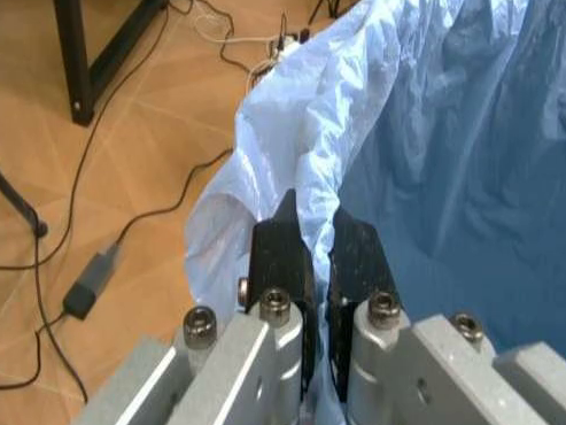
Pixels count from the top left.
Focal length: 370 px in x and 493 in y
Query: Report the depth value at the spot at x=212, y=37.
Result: In camera coordinates, the spot at x=212, y=37 has a depth of 1.68 m.
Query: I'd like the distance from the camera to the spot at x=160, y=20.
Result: From the viewpoint of this photo, the spot at x=160, y=20 is 1.66 m away.
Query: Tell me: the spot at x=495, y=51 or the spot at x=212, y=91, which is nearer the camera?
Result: Of the spot at x=495, y=51 and the spot at x=212, y=91, the one in front from the camera's view is the spot at x=495, y=51.
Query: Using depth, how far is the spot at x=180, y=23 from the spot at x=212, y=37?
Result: The direct distance between the spot at x=180, y=23 and the spot at x=212, y=37 works out to 0.16 m.
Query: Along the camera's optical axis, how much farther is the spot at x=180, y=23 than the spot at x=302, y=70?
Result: Compared with the spot at x=302, y=70, the spot at x=180, y=23 is farther from the lens by 1.55 m.
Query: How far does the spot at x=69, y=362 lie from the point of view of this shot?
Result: The picture puts the spot at x=69, y=362 at a depth of 0.81 m.
